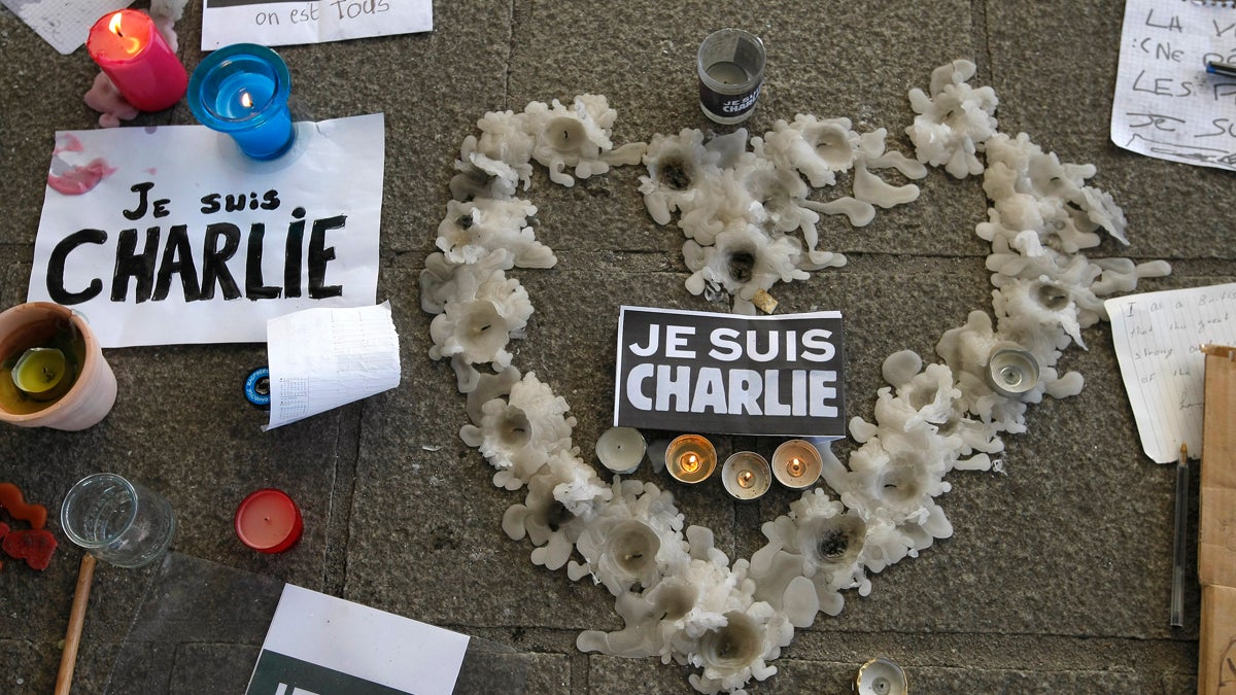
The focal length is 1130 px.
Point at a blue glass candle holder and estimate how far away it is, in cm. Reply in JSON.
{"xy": [245, 98], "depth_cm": 88.6}
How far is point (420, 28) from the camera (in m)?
0.953
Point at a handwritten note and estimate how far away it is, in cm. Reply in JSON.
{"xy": [208, 230], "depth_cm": 89.9}
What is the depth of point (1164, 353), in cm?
86.4
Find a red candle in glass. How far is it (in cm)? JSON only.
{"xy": [137, 60], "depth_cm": 88.6}
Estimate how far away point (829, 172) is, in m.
0.897
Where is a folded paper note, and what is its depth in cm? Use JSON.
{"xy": [352, 651], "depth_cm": 81.5}
